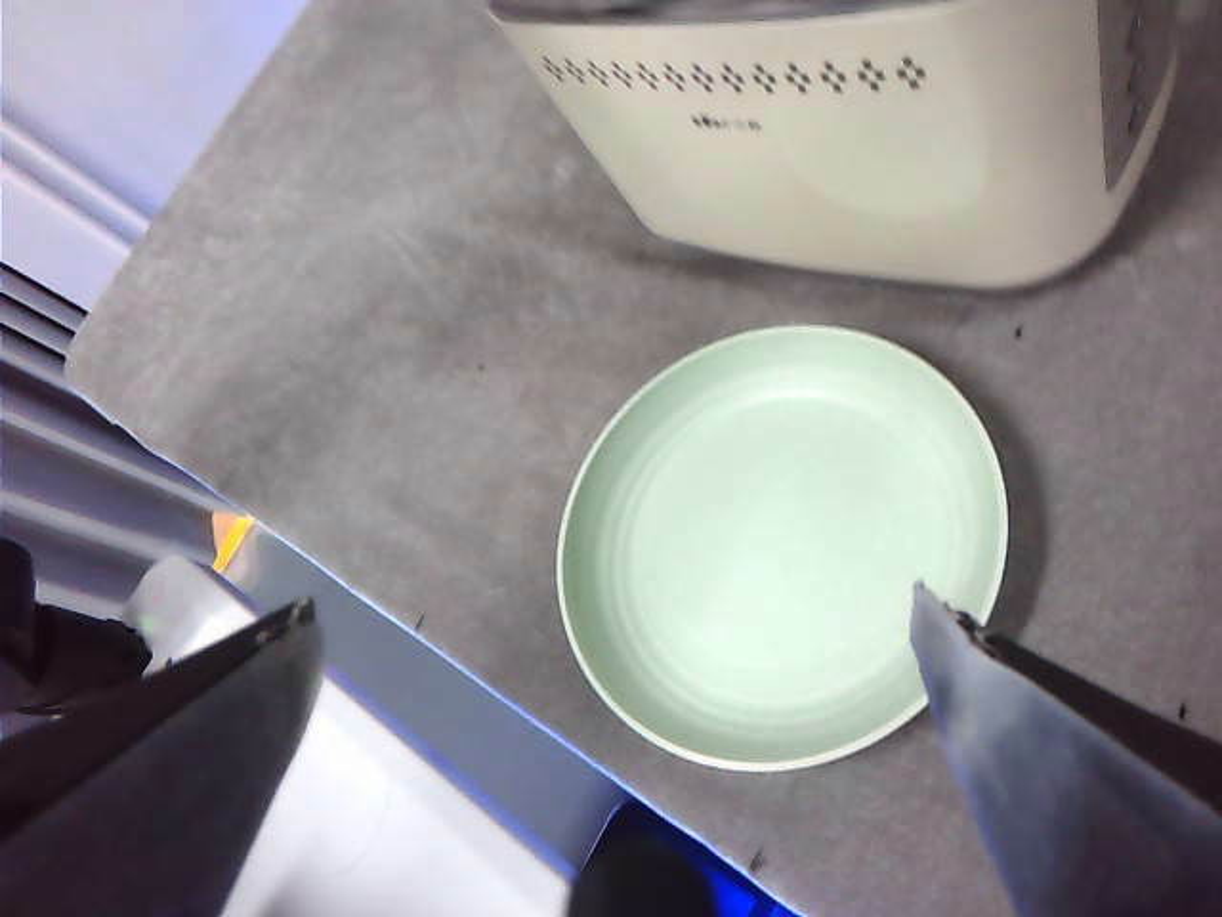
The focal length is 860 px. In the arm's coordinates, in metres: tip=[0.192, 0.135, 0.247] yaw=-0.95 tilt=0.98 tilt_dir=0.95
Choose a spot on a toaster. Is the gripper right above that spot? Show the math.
Toaster: pixel (860, 134)
Spot straight below the gripper: (900, 824)
Error right in the image ≈ 0.040 m (measured parallel to the ground, though from here the point appears left of the landing spot)
Error up in the image ≈ 0.214 m
Image right, in the arm's axes = (cos(yaw), sin(yaw)) = (cos(-0.95), sin(-0.95)) = (0.582, -0.813)
Image up, in the arm's axes = (-sin(yaw), cos(yaw)) = (0.813, 0.582)
Move = error right × image right + error up × image up = 0.040 × (0.582, -0.813) + 0.214 × (0.813, 0.582) = (0.197, 0.092) m
Goal = tip + move = (0.192, 0.135) + (0.197, 0.092) = (0.389, 0.227) m
Distance to move = √(0.197² + 0.092²) = 0.217 m
Lined up (within 0.02 m)? 0.217 ≥ 0.02, so no
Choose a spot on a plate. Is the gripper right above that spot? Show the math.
Plate: pixel (631, 428)
Spot straight below the gripper: (900, 824)
Error right in the image ≈ -0.099 m
Error up in the image ≈ 0.184 m
Image right, in the arm's axes = (cos(yaw), sin(yaw)) = (cos(-0.95), sin(-0.95)) = (0.582, -0.813)
Image up, in the arm's axes = (-sin(yaw), cos(yaw)) = (0.813, 0.582)
Move = error right × image right + error up × image up = -0.099 × (0.582, -0.813) + 0.184 × (0.813, 0.582) = (0.092, 0.188) m
Goal = tip + move = (0.192, 0.135) + (0.092, 0.188) = (0.284, 0.323) m
Distance to move = √(0.092² + 0.188²) = 0.209 m
Lined up (within 0.02 m)? 0.209 ≥ 0.02, so no
